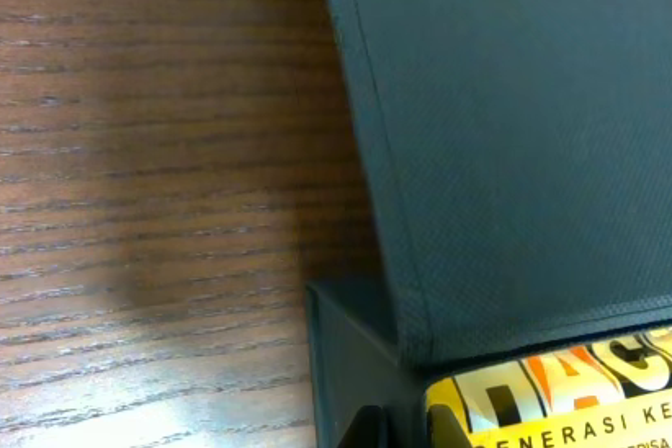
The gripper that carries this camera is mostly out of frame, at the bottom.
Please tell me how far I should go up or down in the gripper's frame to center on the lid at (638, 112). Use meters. Up 0.052 m.
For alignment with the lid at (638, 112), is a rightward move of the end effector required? Yes.
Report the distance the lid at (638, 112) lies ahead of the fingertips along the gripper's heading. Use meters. 0.026 m.
